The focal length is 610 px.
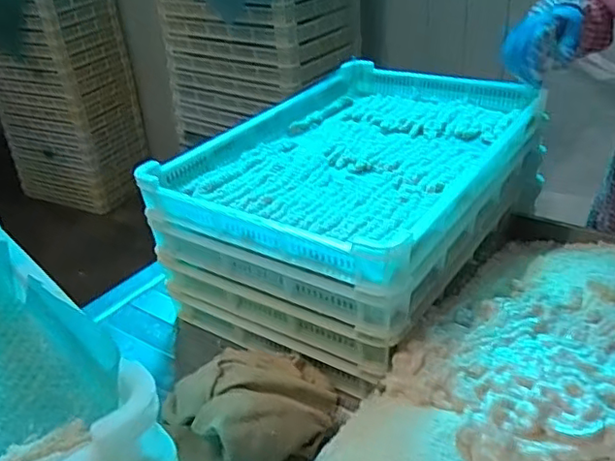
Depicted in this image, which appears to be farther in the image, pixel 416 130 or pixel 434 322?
pixel 416 130

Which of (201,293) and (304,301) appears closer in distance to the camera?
(304,301)

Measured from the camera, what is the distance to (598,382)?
0.565 metres

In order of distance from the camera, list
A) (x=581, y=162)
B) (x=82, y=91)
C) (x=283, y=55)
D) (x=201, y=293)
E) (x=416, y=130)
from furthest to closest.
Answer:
(x=82, y=91)
(x=581, y=162)
(x=283, y=55)
(x=416, y=130)
(x=201, y=293)

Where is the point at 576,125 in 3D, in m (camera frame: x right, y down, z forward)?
(0.876, -0.343, 1.971)

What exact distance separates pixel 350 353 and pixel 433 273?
13.8cm

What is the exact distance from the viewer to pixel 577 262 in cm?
79.6

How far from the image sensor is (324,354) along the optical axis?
76.1cm

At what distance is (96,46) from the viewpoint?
266.2 centimetres

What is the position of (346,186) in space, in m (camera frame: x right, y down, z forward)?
(0.055, -0.061, 0.840)

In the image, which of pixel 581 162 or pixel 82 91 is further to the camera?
pixel 82 91

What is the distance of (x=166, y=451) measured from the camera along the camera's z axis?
1.328ft

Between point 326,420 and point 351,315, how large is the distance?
0.394 ft

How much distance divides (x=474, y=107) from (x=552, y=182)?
114.3 centimetres

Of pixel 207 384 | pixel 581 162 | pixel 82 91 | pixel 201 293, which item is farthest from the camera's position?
pixel 82 91

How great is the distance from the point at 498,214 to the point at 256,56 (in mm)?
1205

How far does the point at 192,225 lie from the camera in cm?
79.9

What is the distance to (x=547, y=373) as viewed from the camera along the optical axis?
0.577 meters

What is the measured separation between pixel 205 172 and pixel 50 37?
195.4cm

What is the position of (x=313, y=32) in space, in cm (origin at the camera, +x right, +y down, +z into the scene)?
(1.9, -60.6, 184.9)

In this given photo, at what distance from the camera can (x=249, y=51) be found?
1896 mm

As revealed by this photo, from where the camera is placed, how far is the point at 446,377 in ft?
2.054

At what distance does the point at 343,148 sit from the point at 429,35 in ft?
4.086
